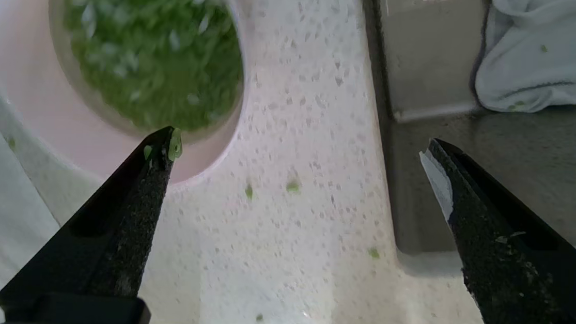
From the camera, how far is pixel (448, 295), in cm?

22.9

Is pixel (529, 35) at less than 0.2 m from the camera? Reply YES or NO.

NO

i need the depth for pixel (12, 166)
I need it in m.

0.240

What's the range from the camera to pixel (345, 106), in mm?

172

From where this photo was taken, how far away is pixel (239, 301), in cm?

27.8

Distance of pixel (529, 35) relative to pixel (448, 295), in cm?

25.2

